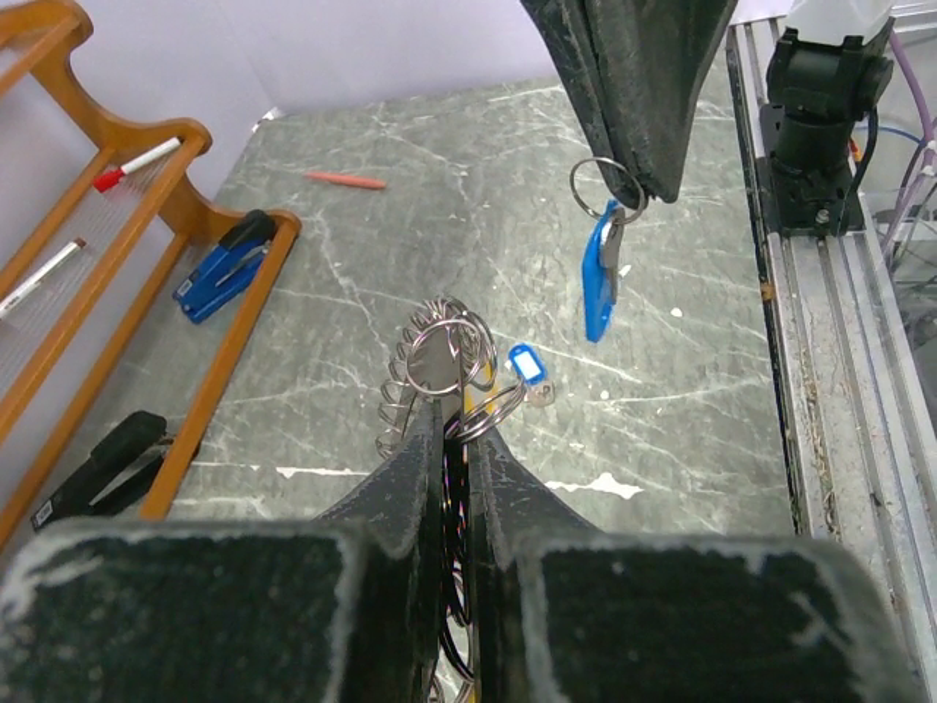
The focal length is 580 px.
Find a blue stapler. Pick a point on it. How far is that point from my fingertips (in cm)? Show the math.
Where the fingertips would meet: pixel (471, 427), depth ≈ 14.9 cm
Blue stapler: pixel (220, 267), depth ≈ 66.6 cm
Ahead = object depth − fingertip depth = 66.6 − 14.9 = 51.7 cm
Right of the fingertips ≈ -28.9 cm
Down from the fingertips ≈ -12.1 cm
Distance = √(ahead² + right² + down²) = √(51.7² + (-28.9)² + (-12.1)²) = 60.5 cm
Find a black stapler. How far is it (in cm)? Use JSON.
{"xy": [100, 465], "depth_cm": 52.0}
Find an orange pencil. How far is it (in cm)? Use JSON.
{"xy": [357, 182], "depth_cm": 76.0}
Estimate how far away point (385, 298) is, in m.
0.63
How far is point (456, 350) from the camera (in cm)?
15.7
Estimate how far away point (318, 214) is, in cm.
75.0
